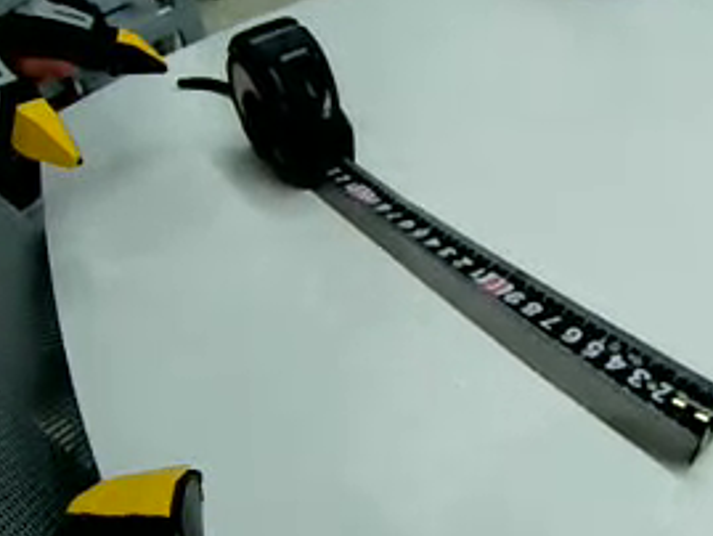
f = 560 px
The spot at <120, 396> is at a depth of 225 millimeters.
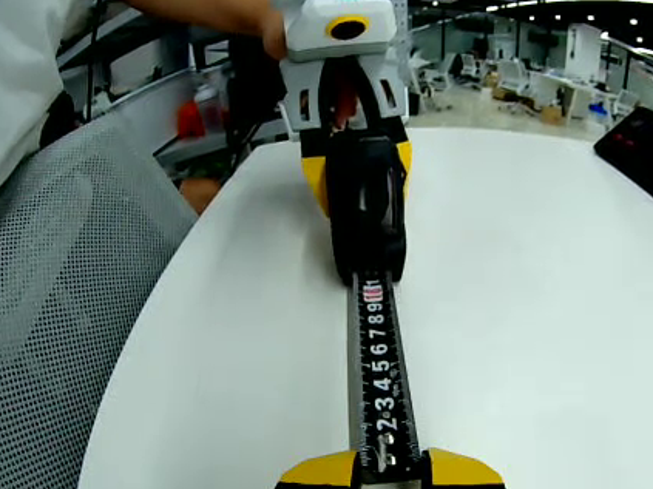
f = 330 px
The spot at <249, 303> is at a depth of 205 millimeters.
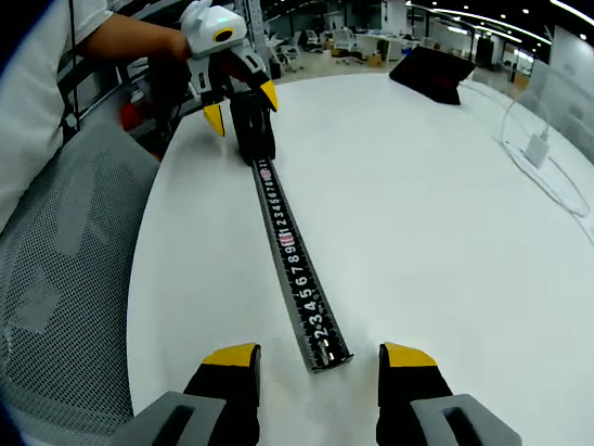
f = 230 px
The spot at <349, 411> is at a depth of 102 millimeters.
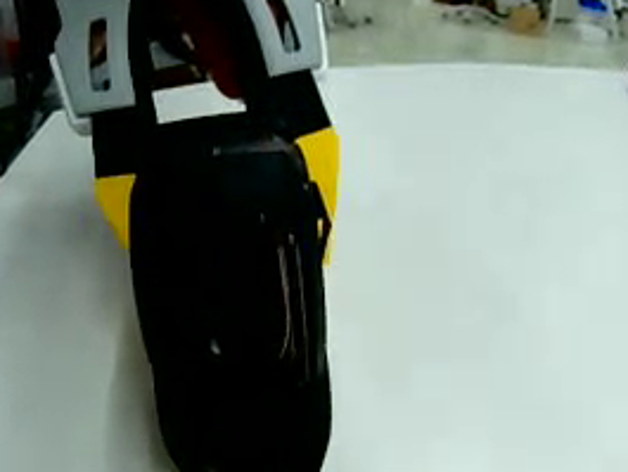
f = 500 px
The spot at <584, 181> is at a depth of 276 millimeters.
